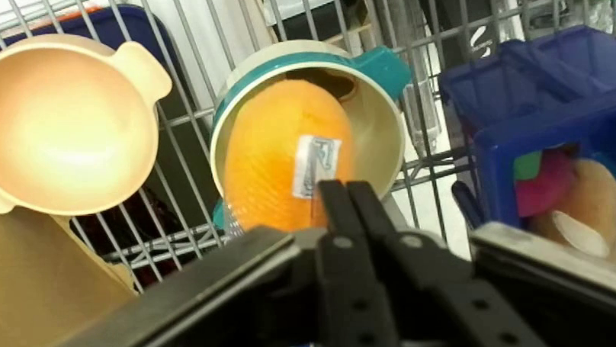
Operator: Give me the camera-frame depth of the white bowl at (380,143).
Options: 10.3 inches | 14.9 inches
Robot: 14.9 inches
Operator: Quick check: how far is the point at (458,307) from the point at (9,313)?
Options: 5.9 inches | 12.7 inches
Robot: 12.7 inches
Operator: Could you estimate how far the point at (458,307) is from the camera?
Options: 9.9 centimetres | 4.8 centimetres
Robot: 9.9 centimetres
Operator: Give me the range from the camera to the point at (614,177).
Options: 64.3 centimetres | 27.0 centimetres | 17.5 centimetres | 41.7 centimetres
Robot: 41.7 centimetres
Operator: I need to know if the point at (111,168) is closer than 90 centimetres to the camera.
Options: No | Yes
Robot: Yes
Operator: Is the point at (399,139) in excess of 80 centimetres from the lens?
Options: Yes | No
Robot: No
